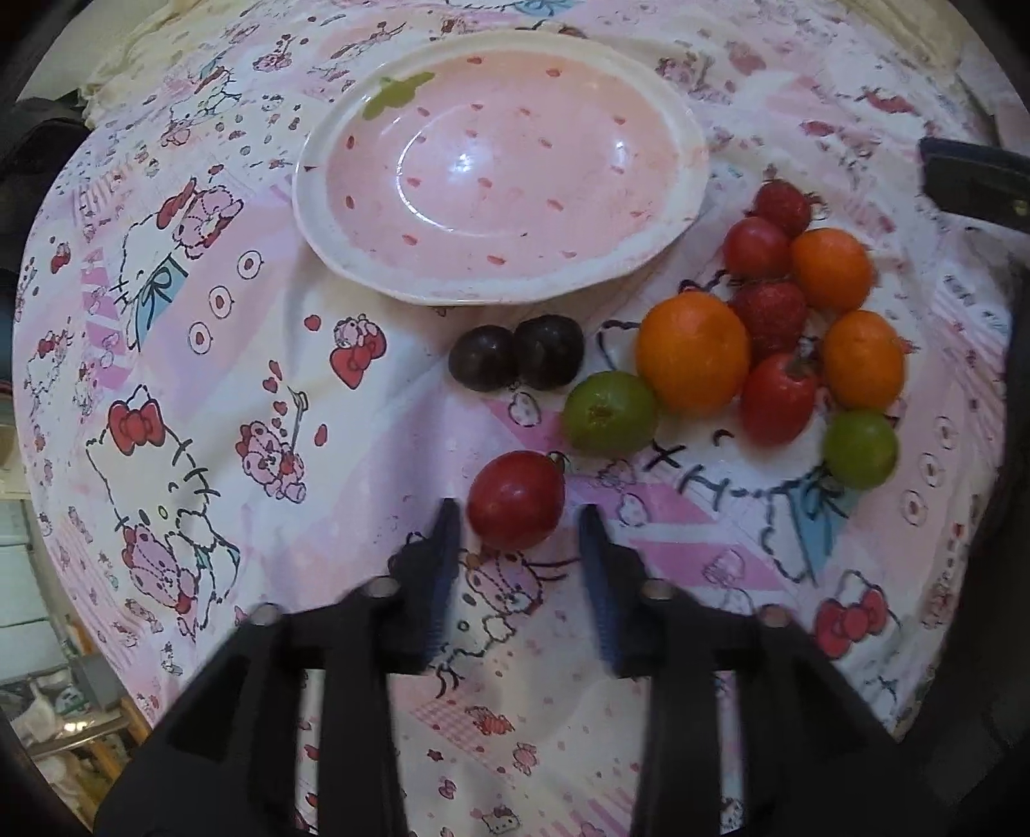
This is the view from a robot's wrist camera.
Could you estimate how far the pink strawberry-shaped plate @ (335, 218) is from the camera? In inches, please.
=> 5.8 inches.
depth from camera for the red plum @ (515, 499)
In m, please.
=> 0.107 metres.
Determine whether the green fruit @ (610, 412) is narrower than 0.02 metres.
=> Nope.
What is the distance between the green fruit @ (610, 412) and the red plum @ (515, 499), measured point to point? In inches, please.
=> 1.6 inches.
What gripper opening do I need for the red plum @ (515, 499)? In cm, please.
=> 2.9 centimetres.
